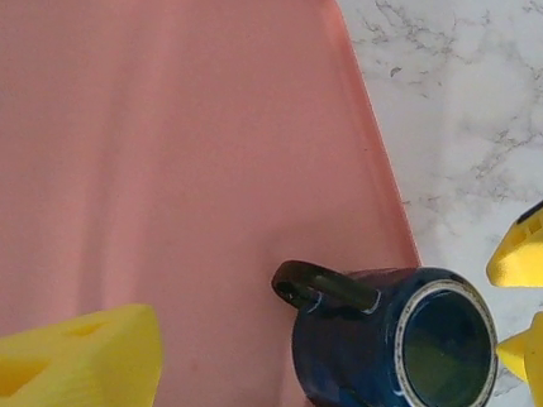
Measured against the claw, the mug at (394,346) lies right.
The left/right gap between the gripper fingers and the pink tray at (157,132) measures 10.6 centimeters to the left.
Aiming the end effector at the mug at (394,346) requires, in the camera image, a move down.
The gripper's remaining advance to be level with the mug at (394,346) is 9.4 centimeters.
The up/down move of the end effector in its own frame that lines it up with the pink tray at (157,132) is 4.0 centimeters down.
